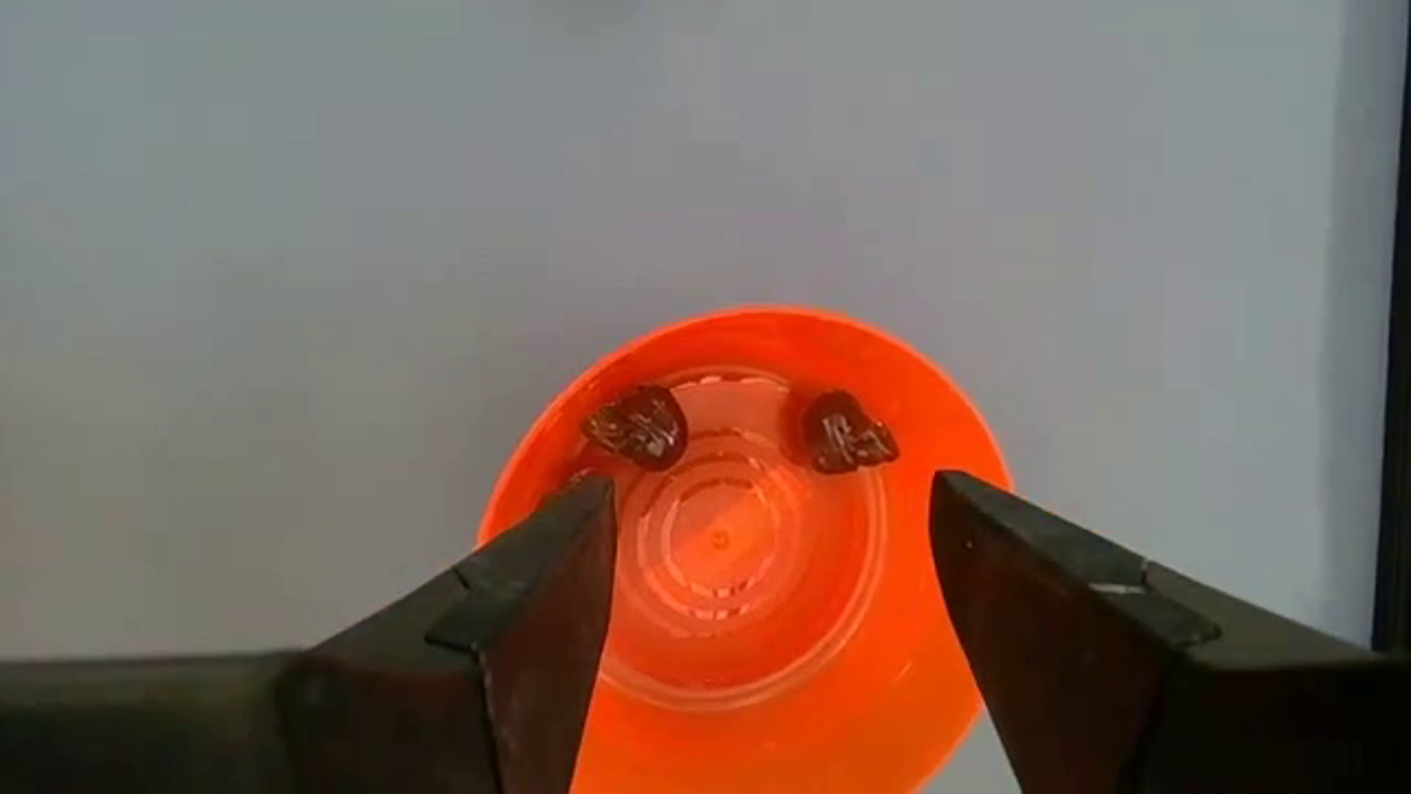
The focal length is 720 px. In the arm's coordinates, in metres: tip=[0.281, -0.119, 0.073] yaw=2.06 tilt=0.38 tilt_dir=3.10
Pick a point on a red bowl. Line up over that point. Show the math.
Red bowl: pixel (739, 530)
Going straight down, the gripper lands at: (687, 458)
Gap right in the image ≈ 0.013 m
Gap up in the image ≈ -0.020 m
Image right, in the arm's axes = (cos(yaw), sin(yaw)) = (cos(2.06), sin(2.06)) = (-0.470, 0.883)
Image up, in the arm's axes = (-sin(yaw), cos(yaw)) = (-0.883, -0.470)
Move = gap right · image right + gap up · image up = 0.013 · (-0.470, 0.883) + (-0.020) · (-0.883, -0.470) = (0.012, 0.021) m
Target = tip + move = (0.281, -0.119) + (0.012, 0.021) = (0.293, -0.098) m
Distance to move = √(0.012² + 0.021²) = 0.024 m
Lined up already (within 0.02 m)? 0.024 ≥ 0.02, so no
